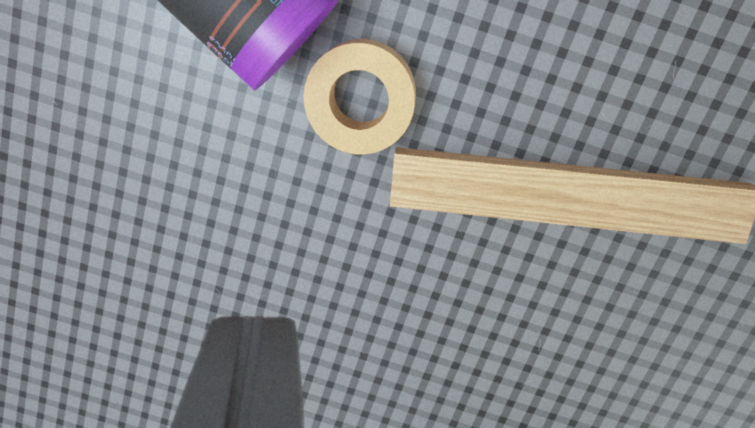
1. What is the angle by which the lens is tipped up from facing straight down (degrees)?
22
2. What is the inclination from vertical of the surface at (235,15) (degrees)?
84
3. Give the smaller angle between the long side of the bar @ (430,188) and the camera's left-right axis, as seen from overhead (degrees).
5
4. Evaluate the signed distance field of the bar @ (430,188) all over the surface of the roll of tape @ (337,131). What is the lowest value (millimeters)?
6
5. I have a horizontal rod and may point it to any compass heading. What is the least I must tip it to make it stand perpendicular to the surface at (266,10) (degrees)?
75
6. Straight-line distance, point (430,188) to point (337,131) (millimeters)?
61
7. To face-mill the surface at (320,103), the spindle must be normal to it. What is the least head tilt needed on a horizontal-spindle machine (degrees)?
90
